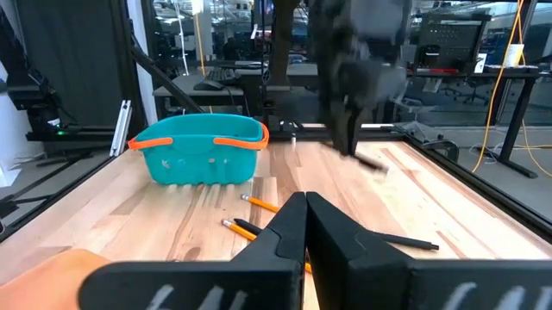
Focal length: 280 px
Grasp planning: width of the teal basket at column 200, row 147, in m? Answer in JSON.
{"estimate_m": 0.218}

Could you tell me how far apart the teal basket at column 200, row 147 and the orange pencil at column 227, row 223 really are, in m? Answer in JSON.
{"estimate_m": 0.135}

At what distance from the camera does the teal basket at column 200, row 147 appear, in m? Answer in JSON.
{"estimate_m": 0.459}

